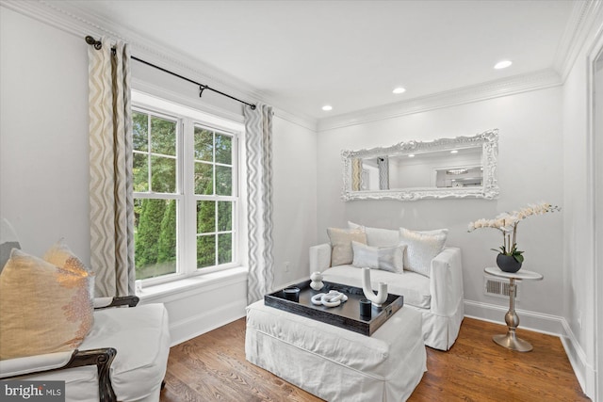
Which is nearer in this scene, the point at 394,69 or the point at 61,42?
the point at 61,42

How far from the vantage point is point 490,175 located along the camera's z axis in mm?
3127

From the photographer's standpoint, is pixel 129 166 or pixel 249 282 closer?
pixel 129 166

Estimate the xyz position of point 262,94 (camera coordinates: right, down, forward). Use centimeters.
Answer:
(-47, -129, 345)

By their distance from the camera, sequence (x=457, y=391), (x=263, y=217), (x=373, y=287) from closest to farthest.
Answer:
1. (x=457, y=391)
2. (x=373, y=287)
3. (x=263, y=217)

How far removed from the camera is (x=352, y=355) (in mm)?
1712

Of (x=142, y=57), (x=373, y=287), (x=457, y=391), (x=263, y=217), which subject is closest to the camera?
(x=457, y=391)

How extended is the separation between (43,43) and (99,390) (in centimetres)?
213

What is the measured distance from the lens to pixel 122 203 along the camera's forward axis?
2.13m

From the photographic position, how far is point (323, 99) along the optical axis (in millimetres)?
3609

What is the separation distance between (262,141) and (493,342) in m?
3.08

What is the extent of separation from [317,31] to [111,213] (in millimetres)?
2067

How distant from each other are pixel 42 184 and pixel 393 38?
2756mm

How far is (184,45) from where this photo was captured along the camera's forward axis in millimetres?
2416

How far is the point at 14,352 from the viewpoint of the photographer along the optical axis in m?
1.20

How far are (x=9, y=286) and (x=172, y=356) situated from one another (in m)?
1.51

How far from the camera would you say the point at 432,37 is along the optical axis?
230 centimetres

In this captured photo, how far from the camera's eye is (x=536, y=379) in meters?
2.05

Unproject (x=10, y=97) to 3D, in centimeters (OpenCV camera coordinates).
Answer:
(-178, -63, 175)

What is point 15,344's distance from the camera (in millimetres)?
1203

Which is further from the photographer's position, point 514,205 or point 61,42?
point 514,205

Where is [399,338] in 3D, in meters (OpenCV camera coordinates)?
(0.61, 0.85, 1.77)

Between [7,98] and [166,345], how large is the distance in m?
1.77
